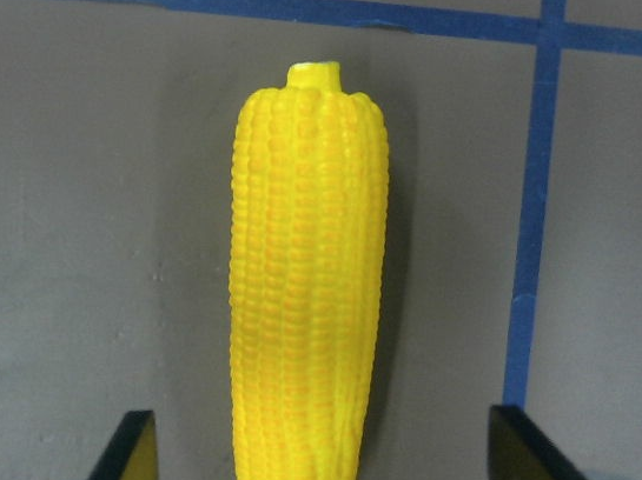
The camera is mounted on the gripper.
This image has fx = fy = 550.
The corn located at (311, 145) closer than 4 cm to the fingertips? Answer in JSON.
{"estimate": false}
